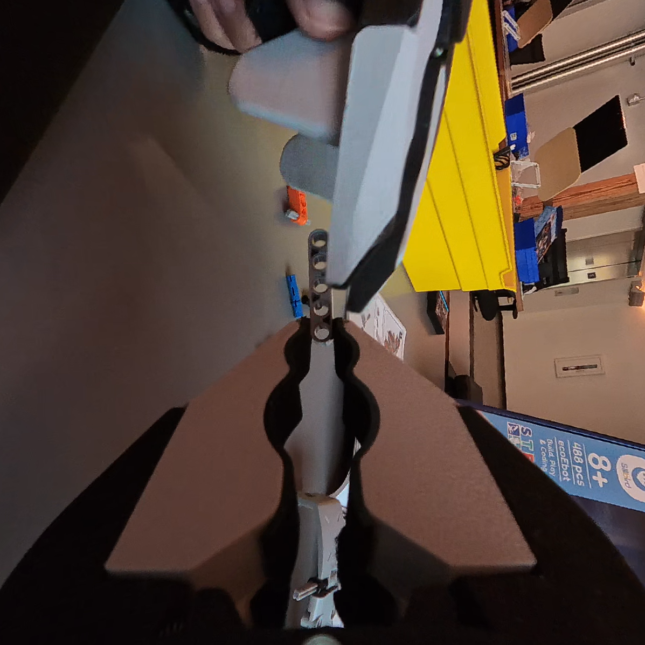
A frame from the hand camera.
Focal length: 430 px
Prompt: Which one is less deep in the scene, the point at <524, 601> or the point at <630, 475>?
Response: the point at <524, 601>

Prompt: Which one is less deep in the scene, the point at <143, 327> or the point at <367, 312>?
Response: the point at <143, 327>

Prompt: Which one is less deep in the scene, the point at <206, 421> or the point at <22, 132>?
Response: the point at <206, 421>

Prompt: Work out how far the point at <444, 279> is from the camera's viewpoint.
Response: ~45.2 centimeters

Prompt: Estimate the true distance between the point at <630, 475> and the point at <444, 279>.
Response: ~24.7 centimeters

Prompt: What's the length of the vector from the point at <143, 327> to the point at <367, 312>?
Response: ~21.3 centimeters

